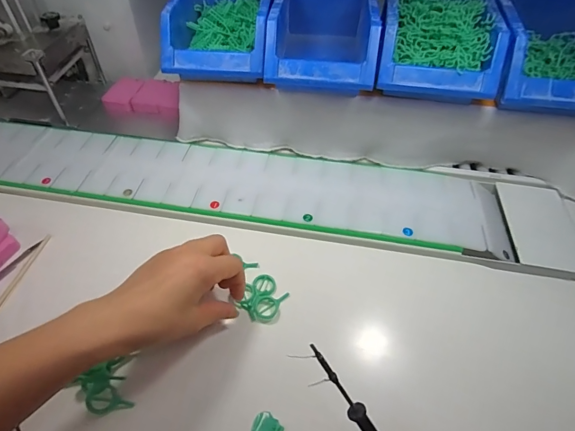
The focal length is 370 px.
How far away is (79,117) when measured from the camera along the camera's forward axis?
1.880ft

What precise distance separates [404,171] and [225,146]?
0.823 ft

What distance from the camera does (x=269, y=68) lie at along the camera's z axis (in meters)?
0.410

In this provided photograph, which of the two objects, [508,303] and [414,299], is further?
[414,299]

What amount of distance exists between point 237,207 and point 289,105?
14.8 centimetres

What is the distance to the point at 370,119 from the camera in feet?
1.570

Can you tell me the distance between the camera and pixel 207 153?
1.687ft

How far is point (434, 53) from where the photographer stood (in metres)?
0.422

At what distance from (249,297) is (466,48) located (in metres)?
0.362

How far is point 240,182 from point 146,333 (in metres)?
0.246

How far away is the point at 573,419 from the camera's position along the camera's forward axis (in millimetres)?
515

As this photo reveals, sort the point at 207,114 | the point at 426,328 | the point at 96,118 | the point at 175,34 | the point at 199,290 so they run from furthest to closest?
1. the point at 426,328
2. the point at 96,118
3. the point at 207,114
4. the point at 175,34
5. the point at 199,290

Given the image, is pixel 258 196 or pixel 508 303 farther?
pixel 508 303

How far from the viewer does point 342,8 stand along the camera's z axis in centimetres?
50.0

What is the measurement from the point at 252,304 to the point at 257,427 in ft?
0.358

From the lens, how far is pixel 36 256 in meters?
0.417

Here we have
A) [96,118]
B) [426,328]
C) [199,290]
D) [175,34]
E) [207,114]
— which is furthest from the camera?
[426,328]

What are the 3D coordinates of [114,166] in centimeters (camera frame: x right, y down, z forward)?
(-23.5, -6.6, 49.0)

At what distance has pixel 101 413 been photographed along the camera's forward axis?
1.037 ft

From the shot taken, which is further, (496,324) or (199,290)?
(496,324)

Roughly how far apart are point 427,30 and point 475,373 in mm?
506

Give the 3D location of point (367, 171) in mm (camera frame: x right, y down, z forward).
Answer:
(105, -59, 494)

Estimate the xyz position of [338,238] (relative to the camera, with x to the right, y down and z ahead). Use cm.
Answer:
(5.9, 2.6, 44.1)
